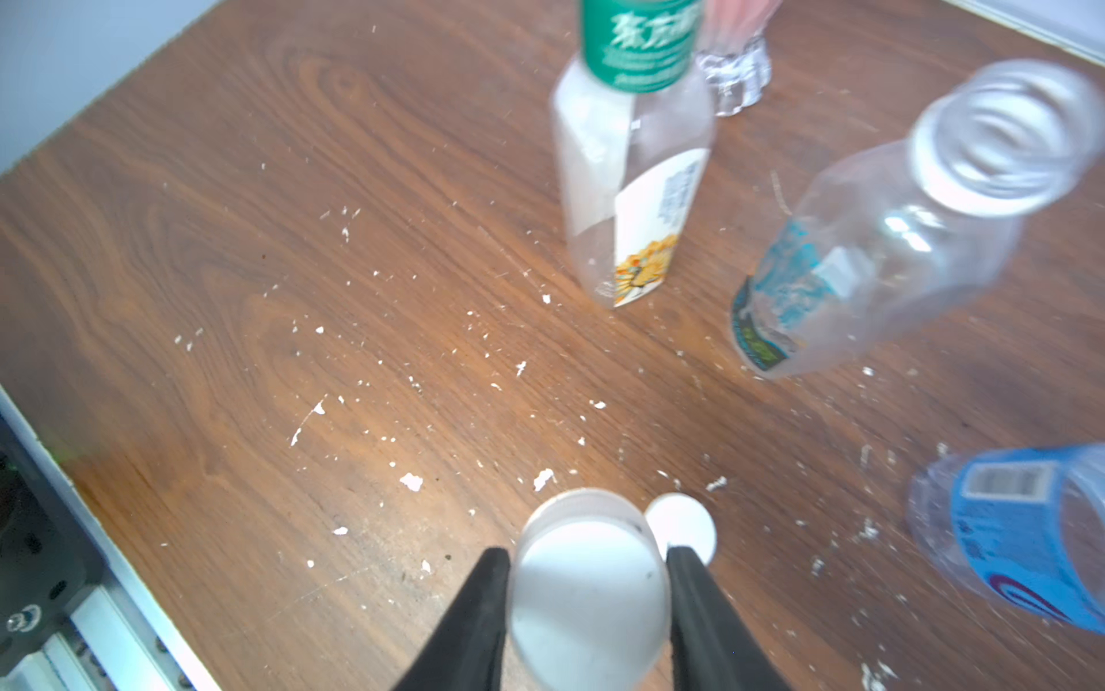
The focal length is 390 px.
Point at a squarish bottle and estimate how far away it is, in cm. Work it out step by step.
Position in the image: (899, 236)
Edge pixels: (872, 149), (969, 299)
Span in the image = sqrt((969 - 872)**2 + (299 - 149)**2) = 179 px
Real span ~ 6.7 cm
Distance = focal length * real span / span in the image = 390 * 6.7 / 179 = 14.6 cm
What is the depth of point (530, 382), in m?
0.264
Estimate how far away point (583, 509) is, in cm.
10.0
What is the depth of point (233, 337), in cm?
28.1
